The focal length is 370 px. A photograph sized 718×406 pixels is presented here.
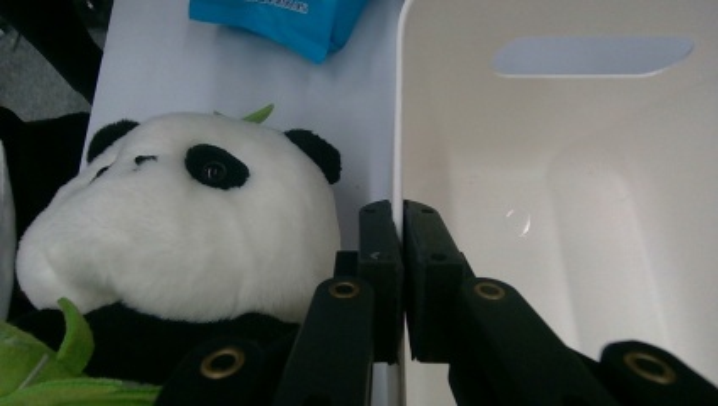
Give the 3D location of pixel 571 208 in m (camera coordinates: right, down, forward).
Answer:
(0.140, 0.004, 0.241)

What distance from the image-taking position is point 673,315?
0.213 m

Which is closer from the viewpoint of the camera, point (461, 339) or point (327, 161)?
point (461, 339)

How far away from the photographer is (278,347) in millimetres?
61

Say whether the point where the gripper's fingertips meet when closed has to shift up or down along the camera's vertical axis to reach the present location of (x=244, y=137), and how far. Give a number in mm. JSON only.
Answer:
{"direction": "up", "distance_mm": 37}

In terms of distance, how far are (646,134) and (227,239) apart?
0.754 feet

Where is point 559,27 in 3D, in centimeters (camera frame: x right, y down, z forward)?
(7.6, -6.7, 13.9)

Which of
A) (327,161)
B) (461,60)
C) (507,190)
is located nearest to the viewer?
(461,60)

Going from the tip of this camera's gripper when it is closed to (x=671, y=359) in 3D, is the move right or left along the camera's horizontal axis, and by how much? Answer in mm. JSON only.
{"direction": "right", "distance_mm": 37}

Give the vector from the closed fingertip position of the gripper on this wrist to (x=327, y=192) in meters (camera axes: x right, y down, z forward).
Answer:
(-0.024, -0.012, 0.070)

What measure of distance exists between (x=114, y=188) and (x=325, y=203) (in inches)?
3.35

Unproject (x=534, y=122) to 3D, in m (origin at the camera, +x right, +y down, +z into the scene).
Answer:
(0.103, -0.047, 0.215)

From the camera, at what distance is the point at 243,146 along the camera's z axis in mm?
167

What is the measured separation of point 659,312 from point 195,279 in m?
0.256

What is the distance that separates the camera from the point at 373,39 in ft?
0.947

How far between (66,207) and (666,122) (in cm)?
28.4

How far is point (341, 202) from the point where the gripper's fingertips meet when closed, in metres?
0.139

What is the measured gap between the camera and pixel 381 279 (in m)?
0.076

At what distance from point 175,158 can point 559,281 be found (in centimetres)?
22.7

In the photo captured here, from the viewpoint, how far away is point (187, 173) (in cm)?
14.7

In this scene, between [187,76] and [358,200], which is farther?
[187,76]

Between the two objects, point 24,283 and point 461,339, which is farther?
point 24,283

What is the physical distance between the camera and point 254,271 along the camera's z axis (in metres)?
0.141

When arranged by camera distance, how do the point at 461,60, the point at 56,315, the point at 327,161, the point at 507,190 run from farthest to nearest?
the point at 507,190 → the point at 327,161 → the point at 461,60 → the point at 56,315

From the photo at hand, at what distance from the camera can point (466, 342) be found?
0.066 metres

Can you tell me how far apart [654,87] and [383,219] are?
0.177 metres

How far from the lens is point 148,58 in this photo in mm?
289
